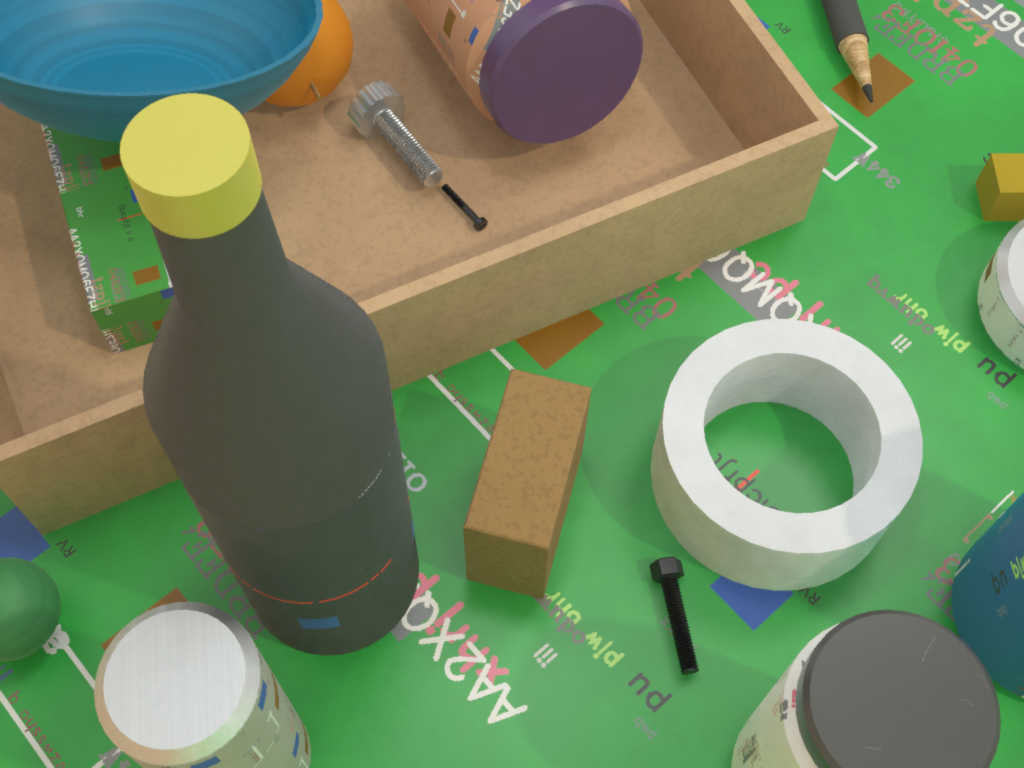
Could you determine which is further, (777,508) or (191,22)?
(191,22)

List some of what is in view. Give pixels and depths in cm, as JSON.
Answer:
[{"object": "bowl", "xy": [145, 56], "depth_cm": 62.1}, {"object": "bottle", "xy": [269, 393], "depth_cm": 35.9}]

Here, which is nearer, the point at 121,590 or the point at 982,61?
the point at 121,590

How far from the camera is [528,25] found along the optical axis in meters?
0.573

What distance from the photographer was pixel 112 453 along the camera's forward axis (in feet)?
1.764

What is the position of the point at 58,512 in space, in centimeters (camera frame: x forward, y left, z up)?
(55.8, 19.9, -5.6)

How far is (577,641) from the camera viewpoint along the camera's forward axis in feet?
1.801

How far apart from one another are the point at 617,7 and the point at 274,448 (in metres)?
0.312

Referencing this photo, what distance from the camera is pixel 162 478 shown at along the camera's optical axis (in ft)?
1.886

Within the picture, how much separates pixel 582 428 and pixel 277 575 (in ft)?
0.496

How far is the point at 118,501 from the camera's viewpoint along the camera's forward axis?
0.574 metres

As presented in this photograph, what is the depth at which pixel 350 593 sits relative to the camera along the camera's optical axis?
48.2cm

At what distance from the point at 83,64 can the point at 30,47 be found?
0.025 metres

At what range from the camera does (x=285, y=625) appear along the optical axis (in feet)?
1.685

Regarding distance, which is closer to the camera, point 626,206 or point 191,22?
point 626,206

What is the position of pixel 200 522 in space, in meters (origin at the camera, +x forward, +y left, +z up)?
(0.573, 0.140, -0.062)

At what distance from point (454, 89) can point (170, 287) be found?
0.200 meters

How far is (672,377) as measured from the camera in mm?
609
